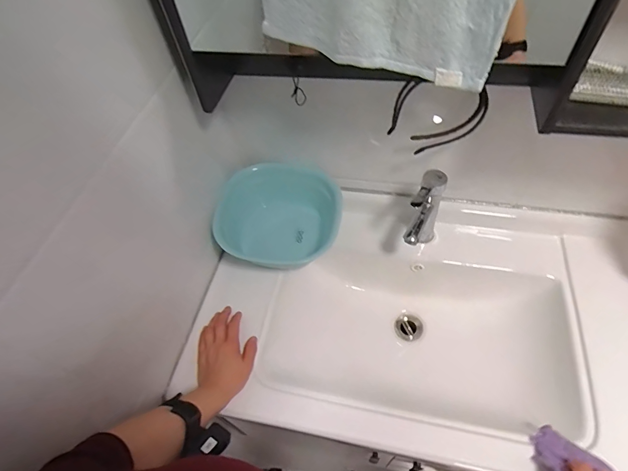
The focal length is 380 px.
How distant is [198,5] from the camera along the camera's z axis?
0.601 m

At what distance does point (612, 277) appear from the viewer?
70.0 cm

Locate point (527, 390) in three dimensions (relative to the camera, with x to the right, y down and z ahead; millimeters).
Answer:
(406, 294, 726)

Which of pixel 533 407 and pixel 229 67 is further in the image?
pixel 533 407

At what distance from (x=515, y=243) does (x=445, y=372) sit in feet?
0.976

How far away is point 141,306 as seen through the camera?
0.582 metres

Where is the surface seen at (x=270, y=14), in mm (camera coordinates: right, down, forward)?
(-50, -253, 437)

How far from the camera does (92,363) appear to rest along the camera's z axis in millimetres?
580

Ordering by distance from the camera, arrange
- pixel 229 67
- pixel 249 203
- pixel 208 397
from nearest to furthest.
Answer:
pixel 229 67 → pixel 208 397 → pixel 249 203

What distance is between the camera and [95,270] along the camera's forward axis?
49.1cm

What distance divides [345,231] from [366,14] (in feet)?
1.421

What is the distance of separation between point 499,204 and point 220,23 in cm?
63.7

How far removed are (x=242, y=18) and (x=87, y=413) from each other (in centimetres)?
77.2

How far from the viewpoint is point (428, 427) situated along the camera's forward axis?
59.0 centimetres

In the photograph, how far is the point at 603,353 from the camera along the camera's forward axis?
61.5 centimetres

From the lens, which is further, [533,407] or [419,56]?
[533,407]

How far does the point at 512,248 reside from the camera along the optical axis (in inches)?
30.38

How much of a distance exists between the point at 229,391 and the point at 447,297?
0.466m

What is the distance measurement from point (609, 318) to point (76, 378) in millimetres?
871

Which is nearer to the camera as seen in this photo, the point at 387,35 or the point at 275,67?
the point at 387,35

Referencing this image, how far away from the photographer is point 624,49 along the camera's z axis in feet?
1.717

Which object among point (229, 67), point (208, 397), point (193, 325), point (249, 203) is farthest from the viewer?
point (249, 203)

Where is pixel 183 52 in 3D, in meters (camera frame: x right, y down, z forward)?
(-0.182, -0.255, 0.531)
